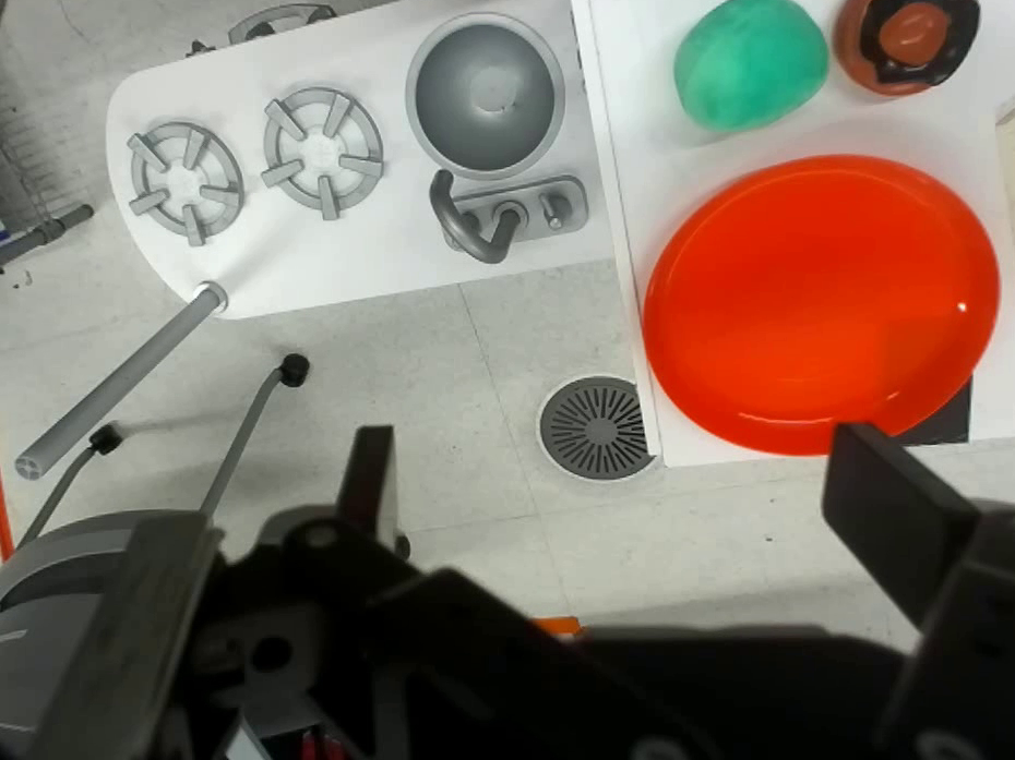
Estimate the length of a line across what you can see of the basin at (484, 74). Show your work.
Real span ≈ 16.0 cm
Edges: (407, 96), (563, 96)
Span in the image = 563 - 407 = 156 px
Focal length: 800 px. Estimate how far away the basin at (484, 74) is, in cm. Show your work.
Depth = focal length × real span / span in the image = 800 × 16.0 / 156 = 82.1 cm
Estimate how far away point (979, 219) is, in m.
0.41
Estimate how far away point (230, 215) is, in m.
0.92
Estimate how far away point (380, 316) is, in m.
1.50
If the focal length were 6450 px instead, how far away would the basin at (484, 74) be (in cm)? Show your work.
Depth = focal length × real span / span in the image = 6450 × 16.0 / 156 = 661.5 cm
